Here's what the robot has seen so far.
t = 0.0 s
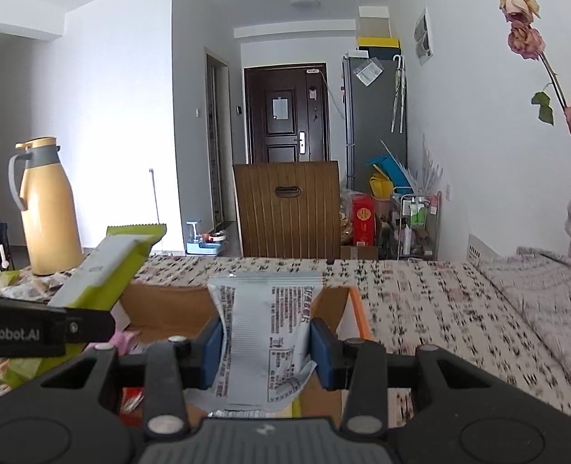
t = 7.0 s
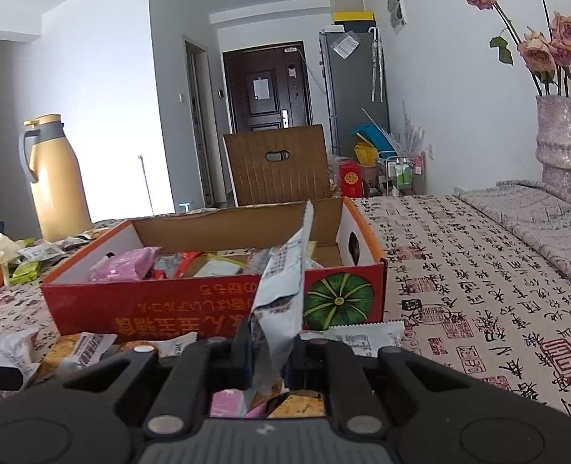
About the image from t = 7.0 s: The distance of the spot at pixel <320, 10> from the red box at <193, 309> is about 4.75 m.
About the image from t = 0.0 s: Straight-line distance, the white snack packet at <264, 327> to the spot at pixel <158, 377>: 0.05 m.
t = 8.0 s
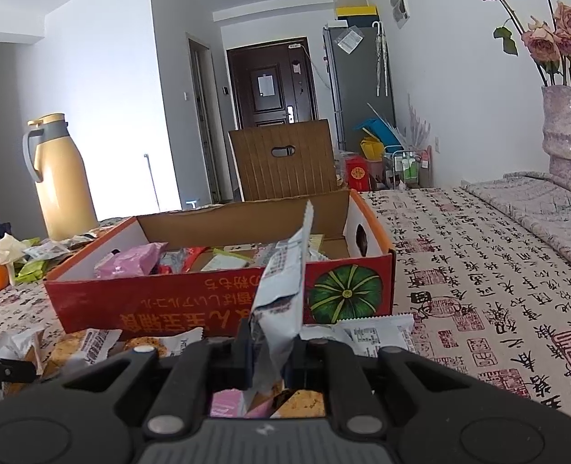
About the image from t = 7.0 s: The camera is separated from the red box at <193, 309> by 0.26 m.
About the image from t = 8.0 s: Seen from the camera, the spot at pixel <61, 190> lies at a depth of 0.65 m.
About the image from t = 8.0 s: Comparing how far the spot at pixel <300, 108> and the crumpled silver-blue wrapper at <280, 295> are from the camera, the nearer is the crumpled silver-blue wrapper at <280, 295>.
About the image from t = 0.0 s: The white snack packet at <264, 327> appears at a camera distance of 0.12 m.
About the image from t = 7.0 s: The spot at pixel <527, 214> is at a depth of 0.50 m.
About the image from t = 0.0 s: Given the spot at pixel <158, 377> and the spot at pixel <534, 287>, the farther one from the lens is the spot at pixel <534, 287>.
